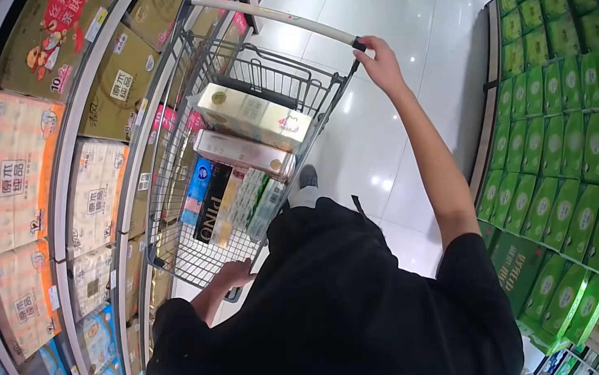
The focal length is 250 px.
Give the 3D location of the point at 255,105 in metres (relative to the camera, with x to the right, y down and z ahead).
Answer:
(-0.130, -0.244, 0.719)

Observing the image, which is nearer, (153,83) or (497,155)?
(153,83)

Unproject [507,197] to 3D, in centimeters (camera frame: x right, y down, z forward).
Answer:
(111.2, 5.4, 100.8)

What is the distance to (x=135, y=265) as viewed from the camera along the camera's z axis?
97.6 centimetres

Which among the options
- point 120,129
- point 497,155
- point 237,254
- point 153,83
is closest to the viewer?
point 120,129

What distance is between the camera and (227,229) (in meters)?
0.935

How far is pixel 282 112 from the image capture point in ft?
2.364

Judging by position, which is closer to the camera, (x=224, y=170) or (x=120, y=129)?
(x=120, y=129)

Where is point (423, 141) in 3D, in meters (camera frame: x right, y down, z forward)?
(0.214, -0.080, 0.394)

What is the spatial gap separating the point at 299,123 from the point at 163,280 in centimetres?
118.0

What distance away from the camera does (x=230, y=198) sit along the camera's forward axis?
94.6cm

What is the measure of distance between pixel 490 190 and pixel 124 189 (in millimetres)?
1807

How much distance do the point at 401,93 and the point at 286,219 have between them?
389 millimetres

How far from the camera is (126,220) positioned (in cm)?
80.4

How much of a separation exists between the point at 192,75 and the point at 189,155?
400 mm

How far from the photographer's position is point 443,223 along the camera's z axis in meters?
0.366

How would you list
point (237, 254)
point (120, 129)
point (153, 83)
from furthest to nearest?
point (237, 254) → point (153, 83) → point (120, 129)

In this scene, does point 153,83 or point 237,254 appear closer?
point 153,83

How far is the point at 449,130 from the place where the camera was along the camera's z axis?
1.410 m

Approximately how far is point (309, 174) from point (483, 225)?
107.2 centimetres

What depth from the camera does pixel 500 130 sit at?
45.26 inches

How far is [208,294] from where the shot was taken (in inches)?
20.84

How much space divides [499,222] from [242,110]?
4.472ft
